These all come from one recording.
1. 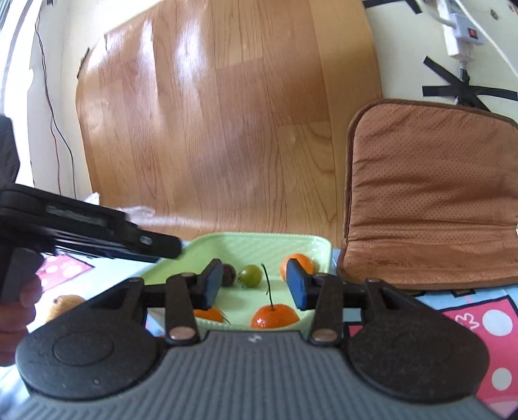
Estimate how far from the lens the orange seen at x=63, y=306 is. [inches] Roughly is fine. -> 6
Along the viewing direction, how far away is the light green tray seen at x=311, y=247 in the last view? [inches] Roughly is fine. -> 11
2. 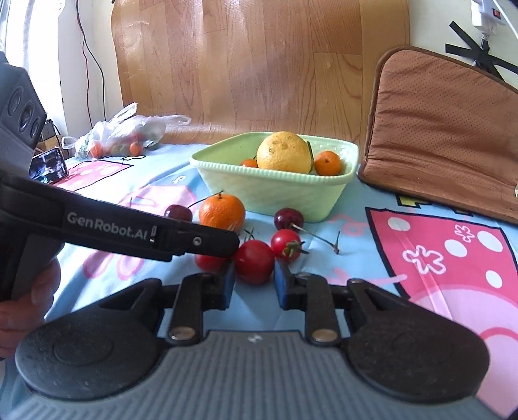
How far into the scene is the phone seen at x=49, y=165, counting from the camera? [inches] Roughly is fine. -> 15
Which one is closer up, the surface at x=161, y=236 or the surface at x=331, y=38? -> surface at x=161, y=236
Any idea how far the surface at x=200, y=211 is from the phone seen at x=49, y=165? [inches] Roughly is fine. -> 17
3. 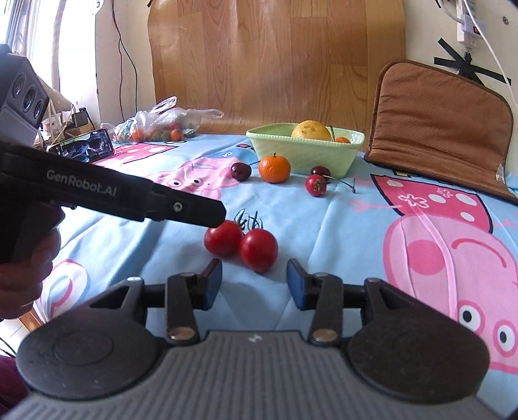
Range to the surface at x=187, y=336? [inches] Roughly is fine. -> 2
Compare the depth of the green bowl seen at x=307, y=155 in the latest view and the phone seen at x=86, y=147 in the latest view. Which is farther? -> phone
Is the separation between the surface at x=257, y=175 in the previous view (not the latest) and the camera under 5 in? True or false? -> false
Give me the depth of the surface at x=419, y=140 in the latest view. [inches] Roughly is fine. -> 17
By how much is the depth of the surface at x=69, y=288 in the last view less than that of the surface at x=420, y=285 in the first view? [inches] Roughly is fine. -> 2
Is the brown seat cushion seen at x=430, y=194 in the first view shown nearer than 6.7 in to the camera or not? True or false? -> false
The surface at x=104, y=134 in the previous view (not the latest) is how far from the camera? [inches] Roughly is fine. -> 18
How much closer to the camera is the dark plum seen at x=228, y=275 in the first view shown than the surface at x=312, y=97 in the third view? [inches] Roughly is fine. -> 10
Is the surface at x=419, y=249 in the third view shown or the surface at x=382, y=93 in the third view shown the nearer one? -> surface at x=419, y=249 in the third view shown
